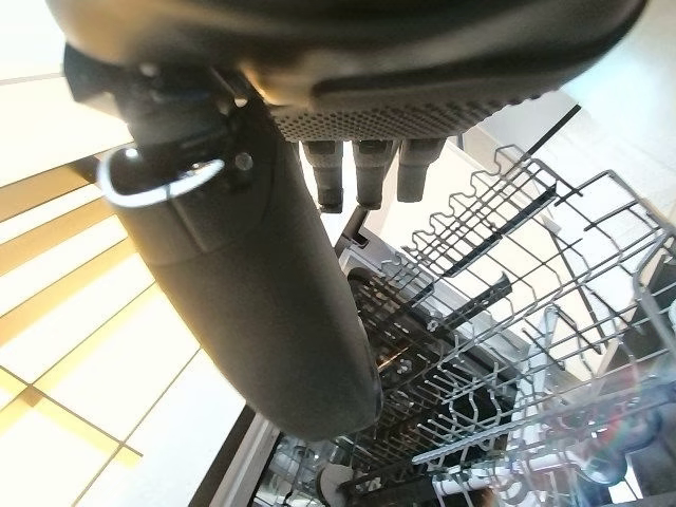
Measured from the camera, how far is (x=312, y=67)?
47mm

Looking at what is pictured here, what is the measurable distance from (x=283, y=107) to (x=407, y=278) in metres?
0.596

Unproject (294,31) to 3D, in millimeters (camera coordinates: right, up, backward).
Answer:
(-5, 30, -41)

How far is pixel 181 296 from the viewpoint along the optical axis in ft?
0.200

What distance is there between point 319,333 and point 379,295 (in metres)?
0.556

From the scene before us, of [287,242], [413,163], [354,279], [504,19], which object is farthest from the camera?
[354,279]

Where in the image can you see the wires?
[498, 318]

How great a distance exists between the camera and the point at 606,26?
43 millimetres

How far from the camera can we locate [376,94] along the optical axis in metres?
0.052

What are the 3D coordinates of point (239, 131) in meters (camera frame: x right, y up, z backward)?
(-0.016, 0.021, -0.052)

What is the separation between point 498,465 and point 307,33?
440mm

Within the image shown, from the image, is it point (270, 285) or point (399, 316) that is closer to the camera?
point (270, 285)

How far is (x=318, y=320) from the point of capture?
0.231ft

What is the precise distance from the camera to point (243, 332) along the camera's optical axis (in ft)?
0.213

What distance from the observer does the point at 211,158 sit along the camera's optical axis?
5.2cm

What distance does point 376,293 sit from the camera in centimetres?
61.7

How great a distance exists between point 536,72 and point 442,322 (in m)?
0.578

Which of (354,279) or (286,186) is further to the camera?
(354,279)
